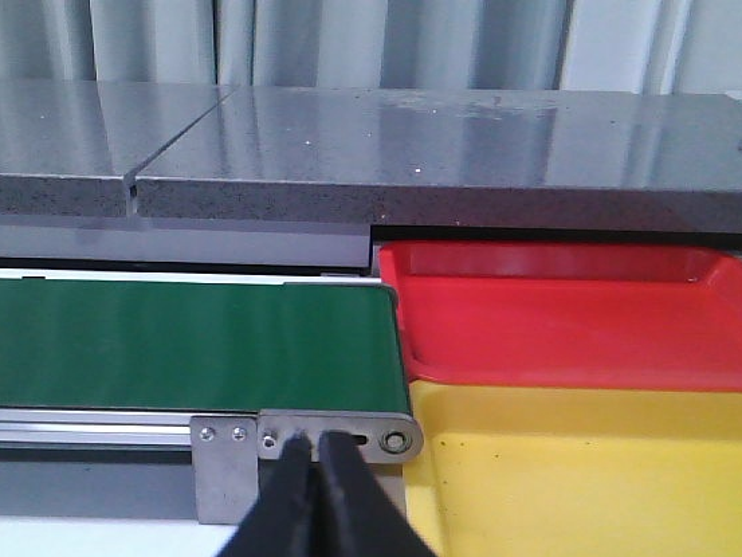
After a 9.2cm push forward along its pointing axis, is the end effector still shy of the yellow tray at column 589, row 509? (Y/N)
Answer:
Y
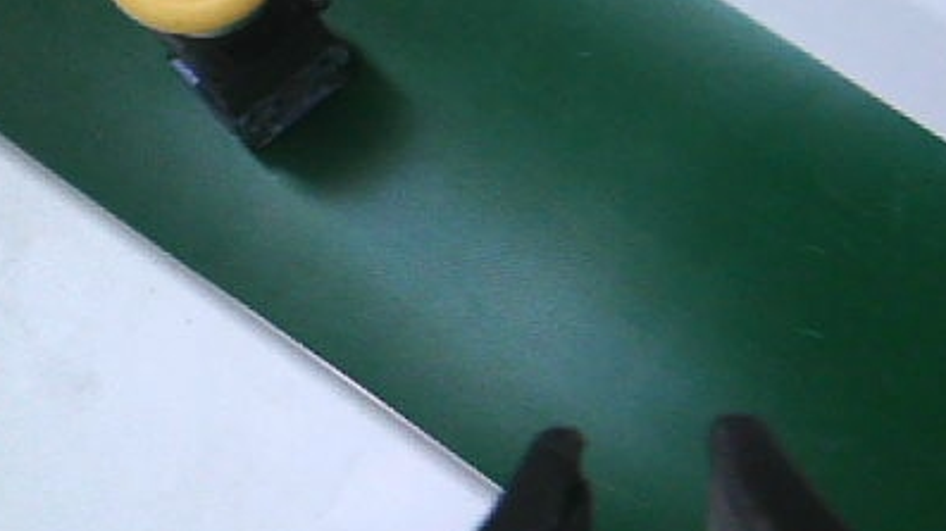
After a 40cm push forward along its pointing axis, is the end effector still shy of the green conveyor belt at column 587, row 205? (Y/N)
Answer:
N
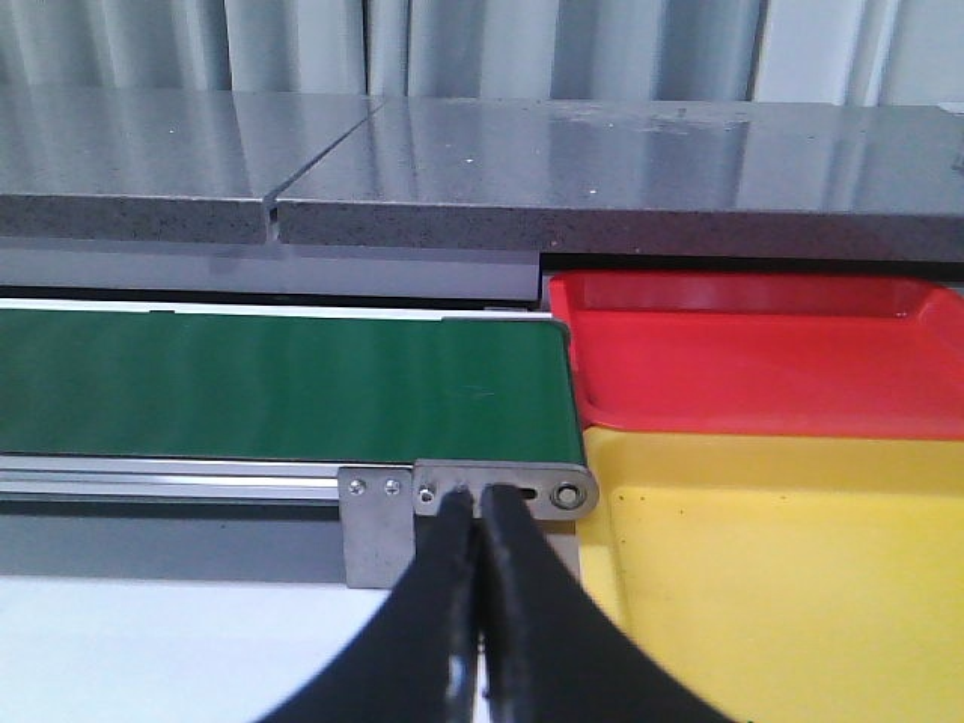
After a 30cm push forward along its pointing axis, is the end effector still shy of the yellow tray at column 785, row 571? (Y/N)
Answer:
N
